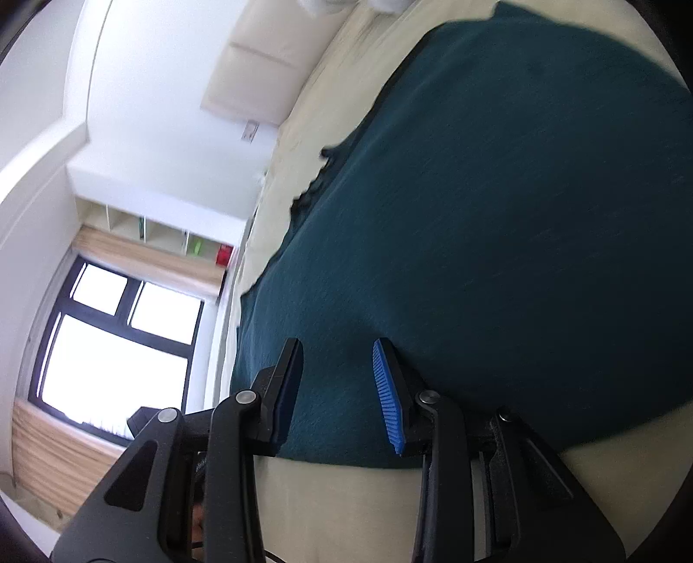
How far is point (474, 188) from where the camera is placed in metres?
0.101

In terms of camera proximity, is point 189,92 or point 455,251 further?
point 189,92

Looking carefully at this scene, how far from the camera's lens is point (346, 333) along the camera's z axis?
14.9 cm

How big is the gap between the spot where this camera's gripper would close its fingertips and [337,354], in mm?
23

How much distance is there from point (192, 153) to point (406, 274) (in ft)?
7.090

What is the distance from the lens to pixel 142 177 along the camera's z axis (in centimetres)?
148.6

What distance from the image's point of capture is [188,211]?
1720 mm

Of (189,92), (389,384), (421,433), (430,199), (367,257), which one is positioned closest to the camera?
(421,433)

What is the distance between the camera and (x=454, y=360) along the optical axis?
94 mm

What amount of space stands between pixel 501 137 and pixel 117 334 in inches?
109.34

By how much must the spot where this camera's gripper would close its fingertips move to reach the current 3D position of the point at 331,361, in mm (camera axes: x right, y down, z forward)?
(-9, 7, 25)

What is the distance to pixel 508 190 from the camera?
8.7 cm

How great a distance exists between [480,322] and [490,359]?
1.4 centimetres

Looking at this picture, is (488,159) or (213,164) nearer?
(488,159)

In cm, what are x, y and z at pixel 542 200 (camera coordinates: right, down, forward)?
(7.0, -3.0, 7.4)

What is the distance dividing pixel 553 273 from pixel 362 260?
0.338 feet

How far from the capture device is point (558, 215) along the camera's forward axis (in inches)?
2.67

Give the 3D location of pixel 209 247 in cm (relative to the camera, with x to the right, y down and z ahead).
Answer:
(-122.9, -34.4, 224.8)

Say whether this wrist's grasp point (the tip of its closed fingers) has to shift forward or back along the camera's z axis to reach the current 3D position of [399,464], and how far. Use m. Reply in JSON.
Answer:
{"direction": "back", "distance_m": 0.032}

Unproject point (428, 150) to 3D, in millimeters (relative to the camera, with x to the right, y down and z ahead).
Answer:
(45, -72, 128)

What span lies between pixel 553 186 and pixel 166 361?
2658 millimetres

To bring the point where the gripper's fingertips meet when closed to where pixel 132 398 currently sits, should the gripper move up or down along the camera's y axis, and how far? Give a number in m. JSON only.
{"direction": "down", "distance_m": 0.939}

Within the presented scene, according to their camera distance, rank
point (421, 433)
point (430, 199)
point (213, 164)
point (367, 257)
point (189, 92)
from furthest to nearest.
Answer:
point (213, 164) > point (189, 92) > point (367, 257) > point (430, 199) > point (421, 433)

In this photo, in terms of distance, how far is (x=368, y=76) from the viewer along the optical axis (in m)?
0.252

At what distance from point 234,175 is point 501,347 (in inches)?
84.98

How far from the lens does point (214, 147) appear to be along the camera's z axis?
1.624m
